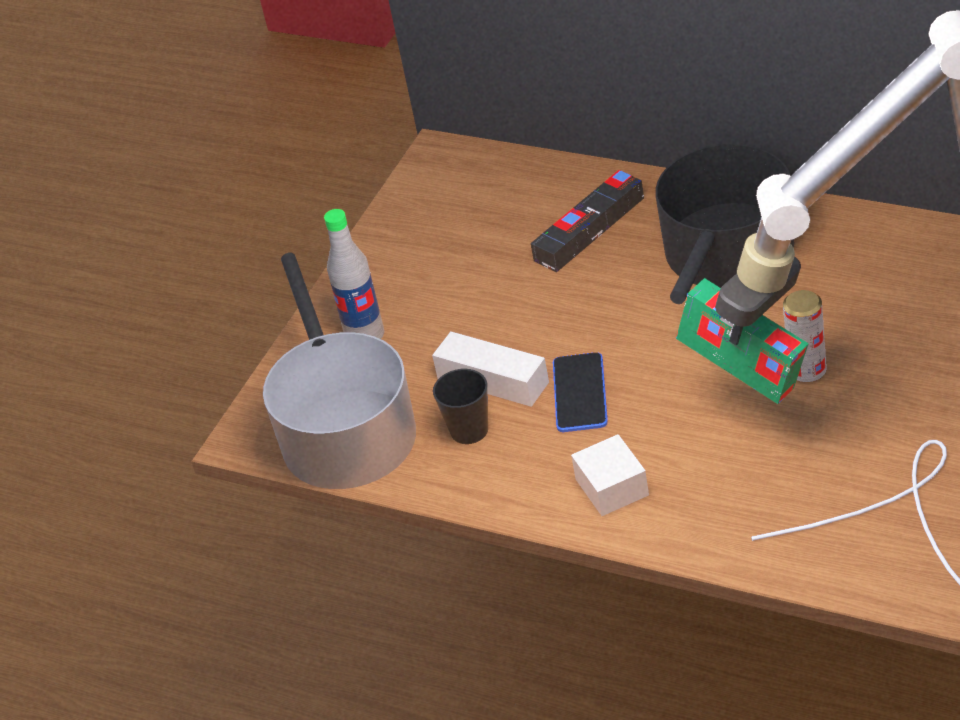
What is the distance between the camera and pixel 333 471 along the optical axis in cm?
317.2

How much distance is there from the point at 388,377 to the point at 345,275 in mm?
162

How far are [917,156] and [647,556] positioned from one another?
78.1 centimetres

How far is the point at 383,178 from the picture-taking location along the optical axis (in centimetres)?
507.4

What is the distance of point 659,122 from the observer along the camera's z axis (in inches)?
139.27

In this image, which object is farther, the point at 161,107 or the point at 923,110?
the point at 161,107

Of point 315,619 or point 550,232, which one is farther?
point 315,619

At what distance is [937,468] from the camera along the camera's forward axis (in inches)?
120.03

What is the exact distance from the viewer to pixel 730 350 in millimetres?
3039

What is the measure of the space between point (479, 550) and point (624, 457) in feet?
3.87

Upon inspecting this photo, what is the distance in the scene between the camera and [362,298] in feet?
10.96

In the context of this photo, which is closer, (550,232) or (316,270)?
(550,232)

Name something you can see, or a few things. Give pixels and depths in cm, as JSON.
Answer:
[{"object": "box", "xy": [587, 221], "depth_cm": 347.4}]

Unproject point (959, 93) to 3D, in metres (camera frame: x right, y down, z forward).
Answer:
(0.578, -0.321, 2.767)

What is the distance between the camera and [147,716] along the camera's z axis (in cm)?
406.5

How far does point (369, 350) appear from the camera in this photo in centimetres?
326.5

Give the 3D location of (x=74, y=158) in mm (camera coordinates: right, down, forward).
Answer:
(-937, -466, 5303)

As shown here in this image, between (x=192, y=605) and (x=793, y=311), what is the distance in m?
1.56
